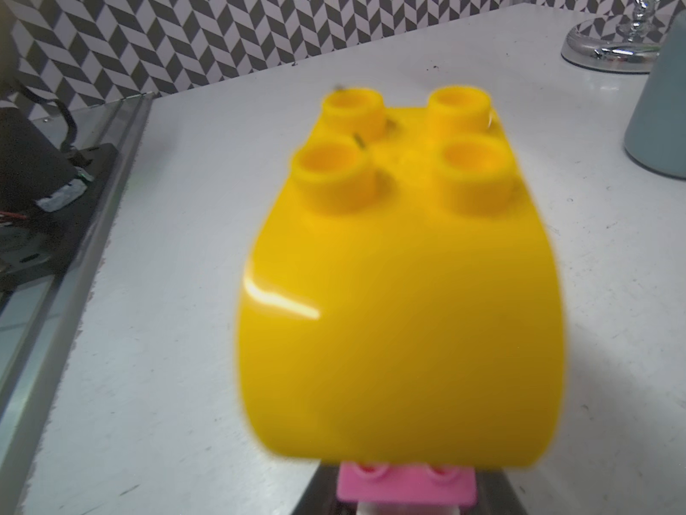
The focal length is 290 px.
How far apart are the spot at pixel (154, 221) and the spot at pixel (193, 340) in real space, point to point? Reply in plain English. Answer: The Euclidean distance from the spot at pixel (154, 221) to the spot at pixel (193, 340) measures 4.8 inches.
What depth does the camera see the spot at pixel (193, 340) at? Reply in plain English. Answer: The z-distance from the camera to the spot at pixel (193, 340) is 6.2 inches.
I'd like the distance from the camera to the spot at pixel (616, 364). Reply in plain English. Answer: Along the camera's viewing axis, the spot at pixel (616, 364) is 4.0 inches out.
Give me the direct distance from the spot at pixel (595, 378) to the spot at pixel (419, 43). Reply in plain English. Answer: The 3D distance between the spot at pixel (595, 378) and the spot at pixel (419, 43) comes to 18.3 inches.
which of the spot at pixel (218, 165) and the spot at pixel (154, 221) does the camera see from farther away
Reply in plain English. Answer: Of the pair the spot at pixel (218, 165) and the spot at pixel (154, 221), the one farther out is the spot at pixel (218, 165).
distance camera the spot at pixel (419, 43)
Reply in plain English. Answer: The spot at pixel (419, 43) sits 16.4 inches from the camera.
